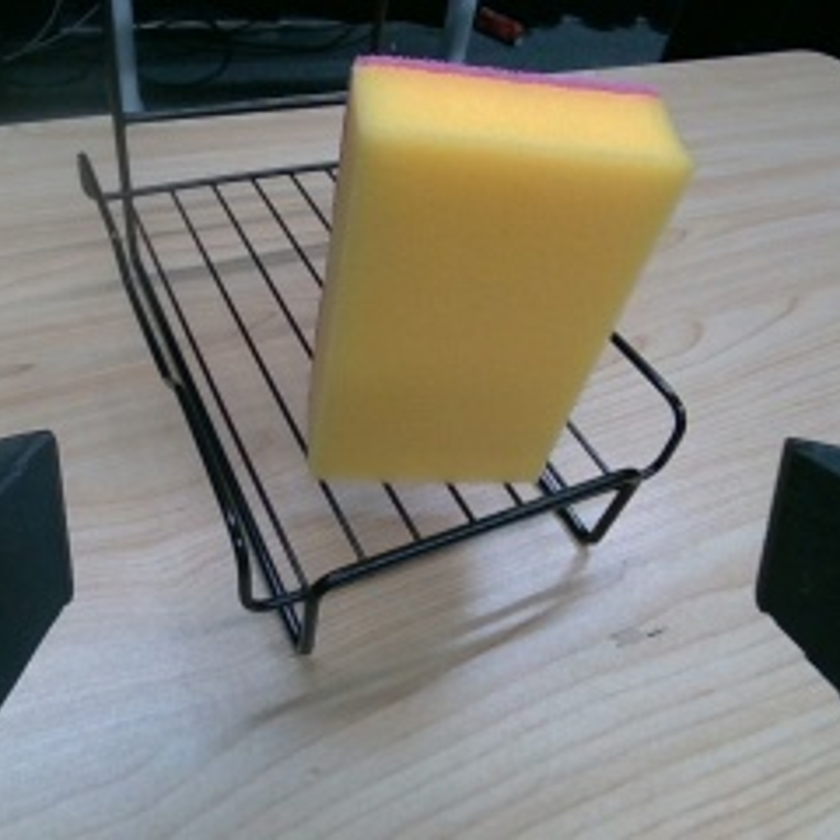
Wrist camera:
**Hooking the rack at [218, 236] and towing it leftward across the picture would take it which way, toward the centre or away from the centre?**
away from the centre

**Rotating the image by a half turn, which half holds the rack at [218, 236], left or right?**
right

